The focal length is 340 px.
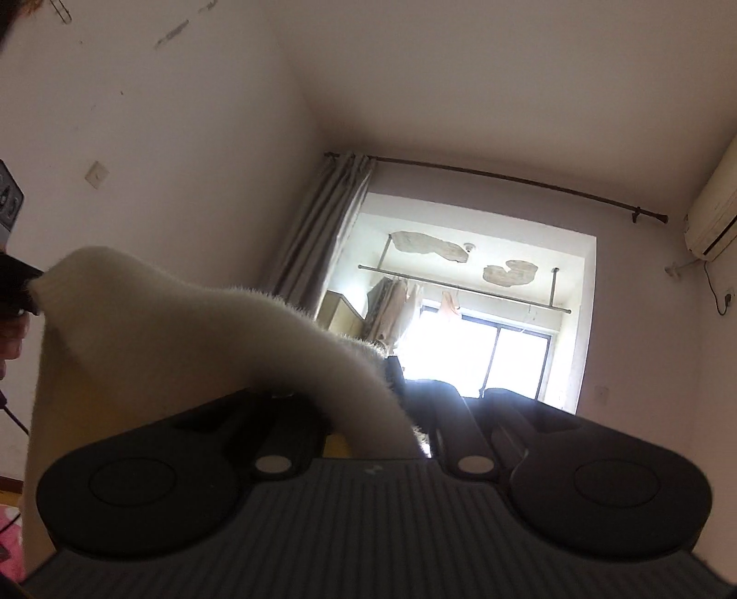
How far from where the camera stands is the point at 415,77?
5.248 feet

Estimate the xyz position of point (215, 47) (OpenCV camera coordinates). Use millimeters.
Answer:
(-736, -1138, 1173)

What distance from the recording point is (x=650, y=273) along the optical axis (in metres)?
1.40

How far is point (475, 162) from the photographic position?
80.47 inches

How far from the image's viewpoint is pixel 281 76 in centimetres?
167.4

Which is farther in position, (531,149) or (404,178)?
(404,178)

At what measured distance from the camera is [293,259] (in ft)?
6.75

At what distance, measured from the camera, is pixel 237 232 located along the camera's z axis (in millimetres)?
1809

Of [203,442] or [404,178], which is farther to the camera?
[404,178]

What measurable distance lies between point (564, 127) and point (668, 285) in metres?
1.03

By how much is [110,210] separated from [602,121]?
2.34 m

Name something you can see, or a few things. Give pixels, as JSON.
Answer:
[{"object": "white garment", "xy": [184, 332]}]

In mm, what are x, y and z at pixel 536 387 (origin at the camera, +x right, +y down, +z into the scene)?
(1453, 847, 2742)

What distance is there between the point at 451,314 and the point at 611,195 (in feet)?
5.64

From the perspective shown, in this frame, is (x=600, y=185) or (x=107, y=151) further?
(x=600, y=185)

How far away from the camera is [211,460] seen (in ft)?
0.18

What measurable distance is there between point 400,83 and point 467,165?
716 millimetres

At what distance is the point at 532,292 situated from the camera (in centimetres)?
288.6
